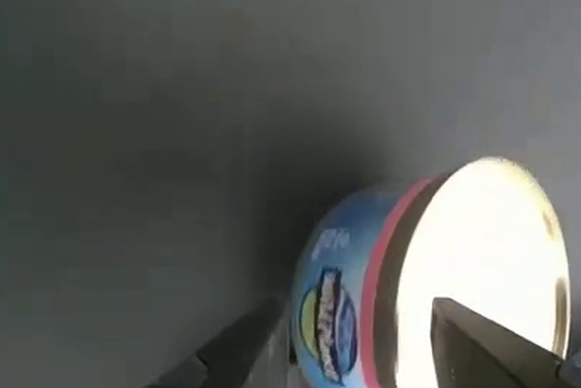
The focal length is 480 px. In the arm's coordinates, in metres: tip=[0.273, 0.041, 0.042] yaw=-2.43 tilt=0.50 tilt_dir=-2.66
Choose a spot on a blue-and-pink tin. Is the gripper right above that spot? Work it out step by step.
Blue-and-pink tin: at (362, 300)
Spot straight below the gripper: (336, 279)
Error right in the picture ≈ 0.003 m
Error up in the picture ≈ -0.004 m
Picture right, in the arm's axes = (cos(yaw), sin(yaw)) = (cos(-2.43), sin(-2.43)) = (-0.757, -0.653)
Picture up, in the arm's axes = (-sin(yaw), cos(yaw)) = (0.653, -0.757)
Move = error right × picture right + error up × picture up = 0.003 × (-0.757, -0.653) + (-0.004) × (0.653, -0.757) = (-0.005, 0.001) m
New position = tip + move = (0.273, 0.041) + (-0.005, 0.001) = (0.268, 0.042) m
Distance to move = √((-0.005)² + 0.001²) = 0.005 m
Lined up (within 0.02 m)? 0.005 < 0.02, so yes
